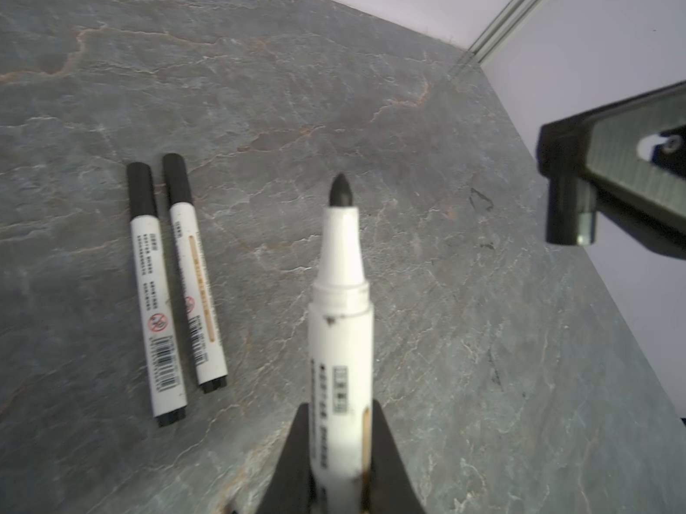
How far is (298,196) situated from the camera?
0.775ft

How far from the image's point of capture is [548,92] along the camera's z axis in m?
0.539

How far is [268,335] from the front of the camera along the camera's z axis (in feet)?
0.608

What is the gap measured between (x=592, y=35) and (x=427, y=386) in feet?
2.010

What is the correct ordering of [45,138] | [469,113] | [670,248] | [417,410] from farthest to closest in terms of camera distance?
[469,113]
[417,410]
[45,138]
[670,248]

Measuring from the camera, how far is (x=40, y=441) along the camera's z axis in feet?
0.396

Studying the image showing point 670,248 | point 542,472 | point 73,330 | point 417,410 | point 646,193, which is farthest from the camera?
point 542,472

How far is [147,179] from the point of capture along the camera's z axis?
17.0 cm

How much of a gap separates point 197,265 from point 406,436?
176 millimetres

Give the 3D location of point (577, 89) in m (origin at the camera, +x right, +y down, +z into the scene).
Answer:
(0.396, -0.267, 0.510)

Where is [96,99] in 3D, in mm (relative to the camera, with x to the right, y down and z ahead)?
(-160, -95, 182)

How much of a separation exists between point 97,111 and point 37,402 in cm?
15.9

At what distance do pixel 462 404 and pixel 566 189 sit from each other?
19.8 cm

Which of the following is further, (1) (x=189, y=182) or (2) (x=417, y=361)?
(2) (x=417, y=361)

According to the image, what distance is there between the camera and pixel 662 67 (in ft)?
1.452

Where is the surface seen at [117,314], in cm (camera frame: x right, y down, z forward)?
(-11.8, 2.8, 15.0)

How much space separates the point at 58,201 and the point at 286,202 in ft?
0.440

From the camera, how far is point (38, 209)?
0.485ft

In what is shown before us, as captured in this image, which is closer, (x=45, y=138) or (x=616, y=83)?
(x=45, y=138)

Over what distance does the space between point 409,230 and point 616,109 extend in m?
0.202

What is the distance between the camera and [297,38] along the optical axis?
0.311m

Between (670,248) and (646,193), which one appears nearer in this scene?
(646,193)

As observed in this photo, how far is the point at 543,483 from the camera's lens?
0.851 feet
